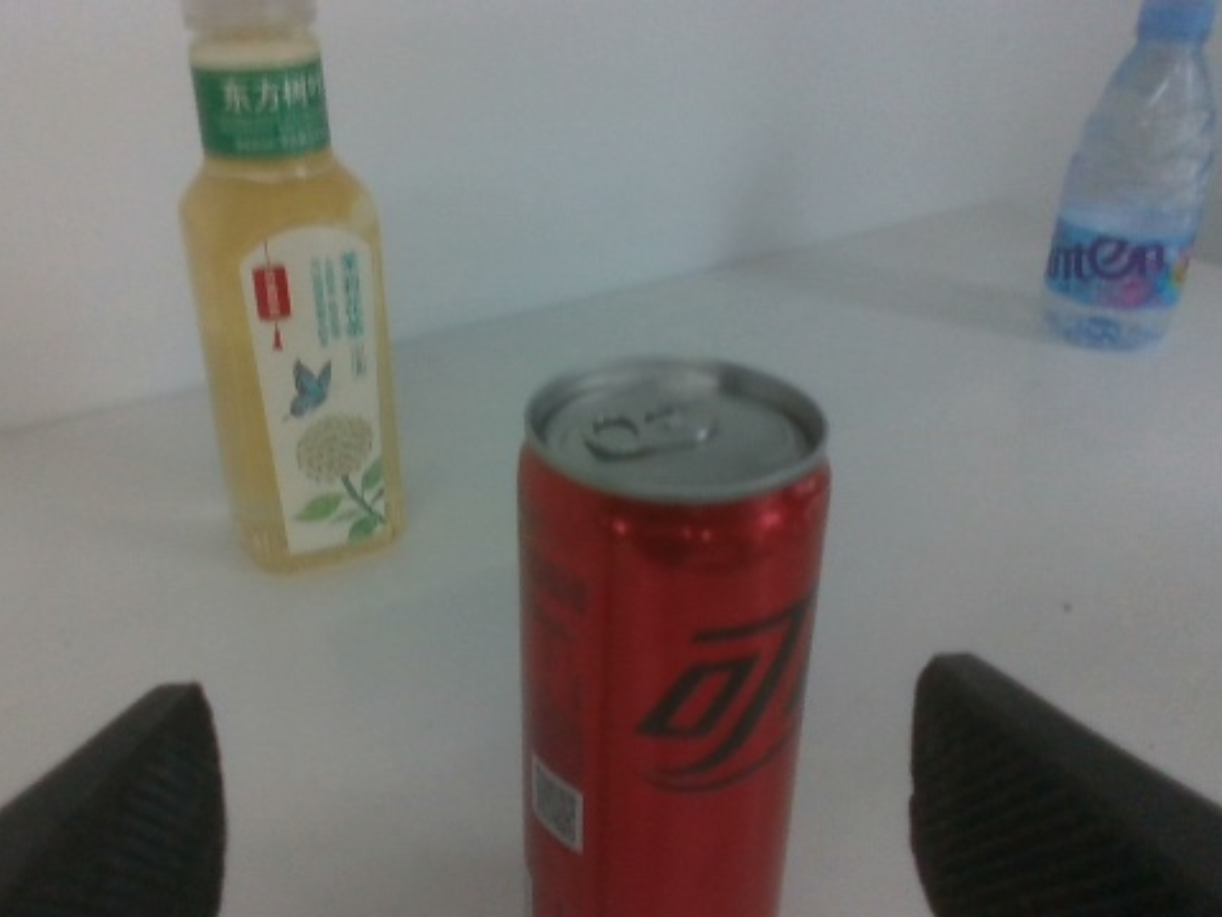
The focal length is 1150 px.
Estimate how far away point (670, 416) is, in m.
0.21
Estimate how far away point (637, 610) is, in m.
0.19
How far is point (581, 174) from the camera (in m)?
0.64
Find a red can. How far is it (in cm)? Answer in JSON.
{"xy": [673, 467], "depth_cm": 19.4}
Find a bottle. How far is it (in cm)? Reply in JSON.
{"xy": [283, 243], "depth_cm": 36.9}
